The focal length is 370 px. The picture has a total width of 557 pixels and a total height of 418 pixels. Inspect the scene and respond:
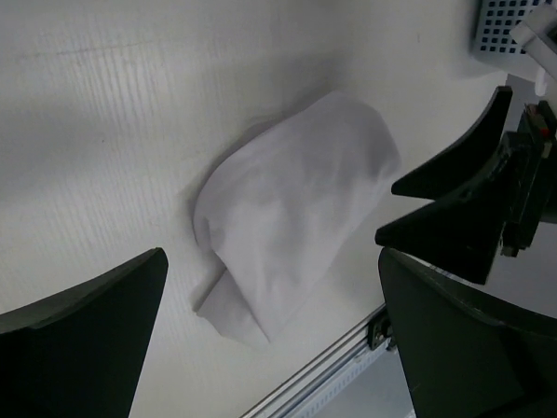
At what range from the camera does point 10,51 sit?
198 mm

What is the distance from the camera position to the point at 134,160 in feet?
0.863

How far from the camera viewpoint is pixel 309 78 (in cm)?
34.1

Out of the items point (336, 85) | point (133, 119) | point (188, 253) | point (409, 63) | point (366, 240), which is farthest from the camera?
point (366, 240)

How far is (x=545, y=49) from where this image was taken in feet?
0.681

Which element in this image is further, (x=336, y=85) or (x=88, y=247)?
(x=336, y=85)

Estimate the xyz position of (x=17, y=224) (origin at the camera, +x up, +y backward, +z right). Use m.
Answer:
(-0.010, -0.229, -0.167)

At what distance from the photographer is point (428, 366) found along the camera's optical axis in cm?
10.2

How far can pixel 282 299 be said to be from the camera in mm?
351

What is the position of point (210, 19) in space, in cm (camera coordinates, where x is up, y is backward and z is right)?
(13.6, -26.2, -4.9)

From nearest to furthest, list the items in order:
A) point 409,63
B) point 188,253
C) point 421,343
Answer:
point 421,343, point 188,253, point 409,63

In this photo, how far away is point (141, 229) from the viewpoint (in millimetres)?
285

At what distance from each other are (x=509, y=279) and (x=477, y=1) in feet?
2.016

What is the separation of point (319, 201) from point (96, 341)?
0.899 ft

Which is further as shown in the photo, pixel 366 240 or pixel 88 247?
pixel 366 240

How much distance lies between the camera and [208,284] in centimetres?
35.0

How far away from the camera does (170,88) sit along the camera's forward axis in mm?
261

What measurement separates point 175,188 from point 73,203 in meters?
0.075

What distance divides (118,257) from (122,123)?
0.102 m

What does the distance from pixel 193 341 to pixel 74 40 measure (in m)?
0.280

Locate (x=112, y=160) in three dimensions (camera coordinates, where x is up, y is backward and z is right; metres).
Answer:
(0.033, -0.253, -0.116)

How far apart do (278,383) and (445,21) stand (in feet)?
1.688
